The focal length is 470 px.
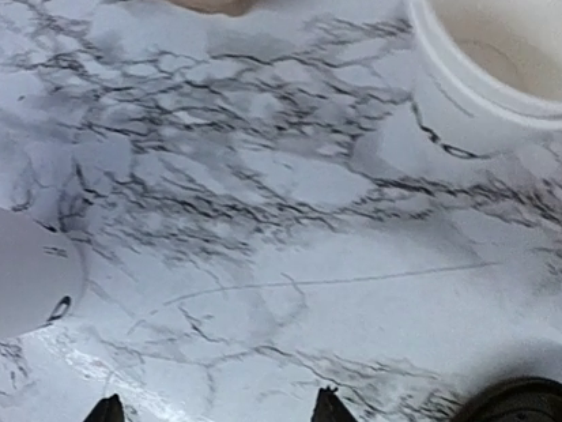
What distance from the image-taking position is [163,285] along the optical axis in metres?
0.258

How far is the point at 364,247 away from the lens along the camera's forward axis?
0.810ft

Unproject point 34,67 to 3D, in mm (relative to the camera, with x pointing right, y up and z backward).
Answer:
(-173, 102, -290)

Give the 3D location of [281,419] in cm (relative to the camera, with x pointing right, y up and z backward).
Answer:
(0.3, -11.4, -24.1)

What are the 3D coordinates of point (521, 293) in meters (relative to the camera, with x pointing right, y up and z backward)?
(0.132, -0.046, -0.232)

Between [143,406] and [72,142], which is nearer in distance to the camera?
[143,406]

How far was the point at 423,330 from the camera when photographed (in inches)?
9.36

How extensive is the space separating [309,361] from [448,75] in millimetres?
164

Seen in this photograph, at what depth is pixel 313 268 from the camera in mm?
249

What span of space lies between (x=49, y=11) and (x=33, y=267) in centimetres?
20.5

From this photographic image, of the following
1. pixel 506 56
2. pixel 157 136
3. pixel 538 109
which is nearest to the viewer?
pixel 538 109

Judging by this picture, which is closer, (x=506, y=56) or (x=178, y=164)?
(x=506, y=56)

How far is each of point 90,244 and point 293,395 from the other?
0.486ft

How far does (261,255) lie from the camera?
9.98 inches

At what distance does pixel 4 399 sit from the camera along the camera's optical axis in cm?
26.3

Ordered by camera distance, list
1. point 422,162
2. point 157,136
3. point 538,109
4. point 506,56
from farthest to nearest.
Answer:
point 157,136, point 422,162, point 506,56, point 538,109

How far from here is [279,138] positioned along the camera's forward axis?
26.0 centimetres

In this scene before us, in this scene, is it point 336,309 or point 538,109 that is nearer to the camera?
point 538,109

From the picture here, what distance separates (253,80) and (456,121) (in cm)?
13.0

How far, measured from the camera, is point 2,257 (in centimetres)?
17.6

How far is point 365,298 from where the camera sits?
24.4 cm

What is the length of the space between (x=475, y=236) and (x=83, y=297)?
228 mm

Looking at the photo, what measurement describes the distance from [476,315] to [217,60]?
20.8 centimetres
